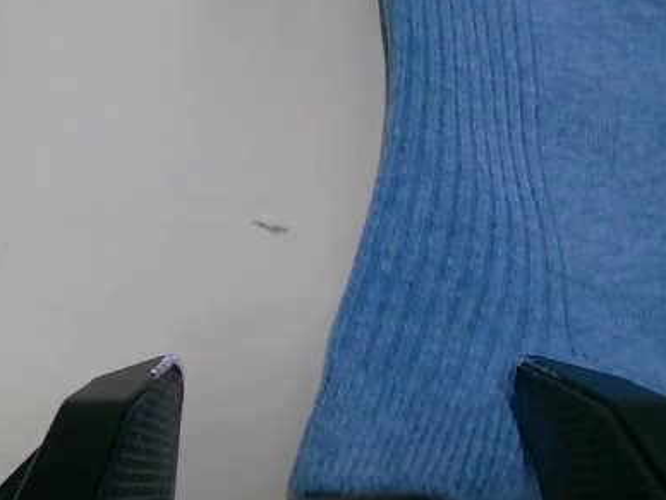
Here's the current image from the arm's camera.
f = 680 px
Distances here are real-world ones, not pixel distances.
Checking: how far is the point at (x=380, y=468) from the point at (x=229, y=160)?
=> Around 5.8 cm.
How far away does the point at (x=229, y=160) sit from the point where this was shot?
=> Around 11.8 cm.
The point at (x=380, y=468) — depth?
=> Around 9.1 cm.
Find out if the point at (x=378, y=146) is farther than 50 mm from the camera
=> Yep.
